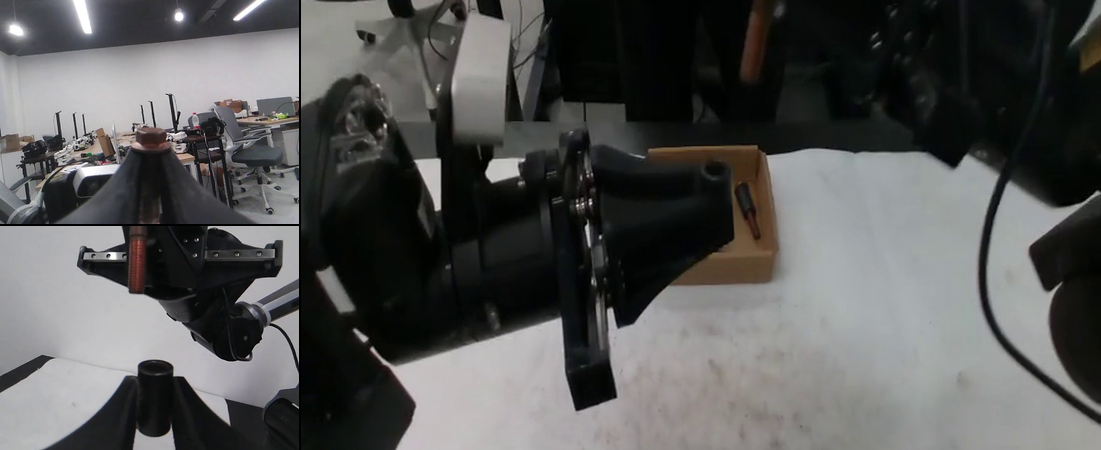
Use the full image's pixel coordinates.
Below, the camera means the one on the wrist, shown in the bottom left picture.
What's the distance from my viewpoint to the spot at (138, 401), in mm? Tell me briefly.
That's 108 mm.
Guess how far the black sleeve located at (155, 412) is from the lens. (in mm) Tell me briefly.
I'd estimate 104 mm.
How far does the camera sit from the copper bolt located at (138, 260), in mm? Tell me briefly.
Maybe 122 mm.
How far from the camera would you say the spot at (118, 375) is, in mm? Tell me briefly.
767 mm.
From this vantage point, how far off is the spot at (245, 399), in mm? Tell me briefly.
Roughly 736 mm from the viewpoint.
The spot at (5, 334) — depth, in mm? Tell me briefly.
About 816 mm.
